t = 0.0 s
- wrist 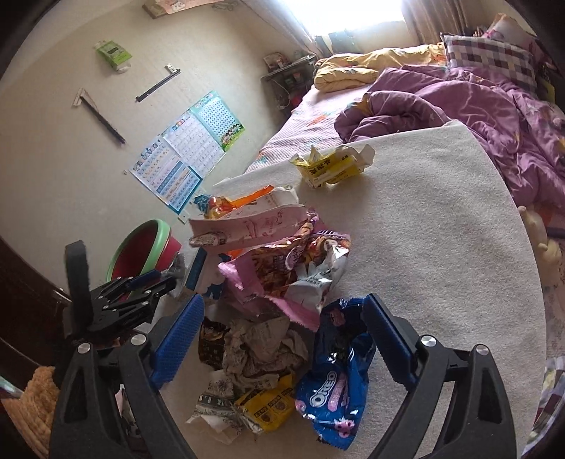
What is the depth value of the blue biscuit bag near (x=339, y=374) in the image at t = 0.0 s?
Roughly 145 mm
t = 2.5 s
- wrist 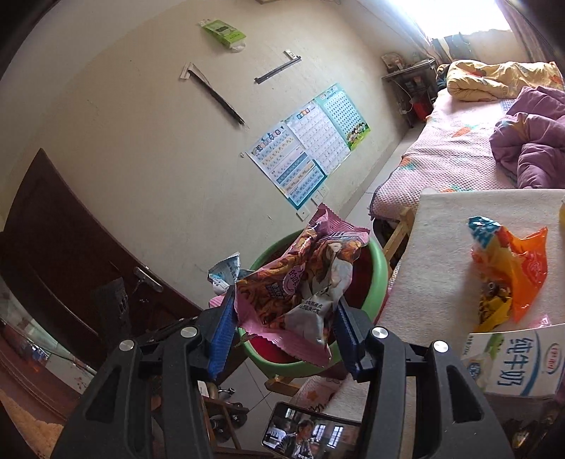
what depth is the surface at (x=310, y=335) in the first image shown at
Roughly 190 mm
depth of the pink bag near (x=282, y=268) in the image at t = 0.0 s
Roughly 156 mm
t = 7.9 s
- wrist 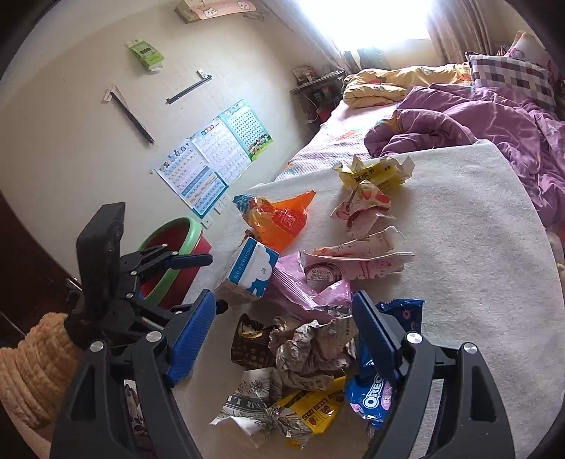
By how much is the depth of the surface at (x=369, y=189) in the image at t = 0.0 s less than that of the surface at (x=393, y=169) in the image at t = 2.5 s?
1619 mm
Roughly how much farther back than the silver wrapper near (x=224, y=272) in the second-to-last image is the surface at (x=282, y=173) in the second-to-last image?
Roughly 1304 mm
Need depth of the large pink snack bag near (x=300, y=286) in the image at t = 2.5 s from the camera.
Roughly 133 mm
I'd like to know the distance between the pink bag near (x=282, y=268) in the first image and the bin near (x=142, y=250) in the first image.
Roughly 517 mm
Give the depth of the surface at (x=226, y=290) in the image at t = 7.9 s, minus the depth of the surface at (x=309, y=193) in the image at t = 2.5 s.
-1485 mm
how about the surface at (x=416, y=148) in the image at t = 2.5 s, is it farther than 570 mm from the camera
Yes
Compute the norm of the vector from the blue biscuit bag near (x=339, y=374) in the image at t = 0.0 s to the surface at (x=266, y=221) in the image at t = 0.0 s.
Roughly 148 mm
